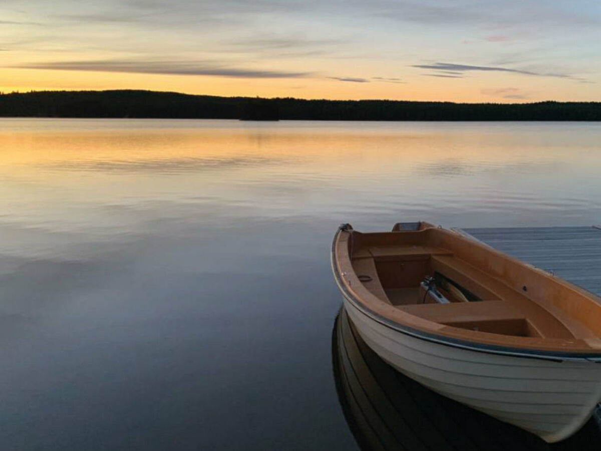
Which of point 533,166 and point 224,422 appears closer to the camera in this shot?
point 224,422

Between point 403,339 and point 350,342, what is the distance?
85.1 inches

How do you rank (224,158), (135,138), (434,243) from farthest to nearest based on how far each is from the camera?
(135,138), (224,158), (434,243)

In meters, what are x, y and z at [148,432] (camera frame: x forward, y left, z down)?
(4.50, 1.30, 1.78)

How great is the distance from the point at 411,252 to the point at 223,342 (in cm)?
277

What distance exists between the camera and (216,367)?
221 inches

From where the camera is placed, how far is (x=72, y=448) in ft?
14.1

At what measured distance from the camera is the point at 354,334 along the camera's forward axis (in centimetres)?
637

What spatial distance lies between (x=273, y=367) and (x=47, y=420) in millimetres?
2204

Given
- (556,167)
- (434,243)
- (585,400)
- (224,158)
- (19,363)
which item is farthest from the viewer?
(224,158)

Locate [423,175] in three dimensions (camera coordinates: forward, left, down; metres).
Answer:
(23.05, -5.43, -2.22)

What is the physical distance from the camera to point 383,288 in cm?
687

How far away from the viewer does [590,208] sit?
14.9 metres

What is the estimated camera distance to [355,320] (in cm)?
518

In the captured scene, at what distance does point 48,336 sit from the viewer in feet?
20.5

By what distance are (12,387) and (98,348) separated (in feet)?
3.24

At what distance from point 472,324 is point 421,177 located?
18.2 metres

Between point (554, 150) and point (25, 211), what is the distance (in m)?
36.6

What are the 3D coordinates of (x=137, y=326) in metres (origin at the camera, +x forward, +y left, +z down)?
(6.58, 2.05, 1.27)

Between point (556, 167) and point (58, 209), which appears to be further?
point (556, 167)

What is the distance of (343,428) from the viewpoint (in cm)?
466

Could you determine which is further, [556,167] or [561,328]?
[556,167]

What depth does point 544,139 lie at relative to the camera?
186 ft
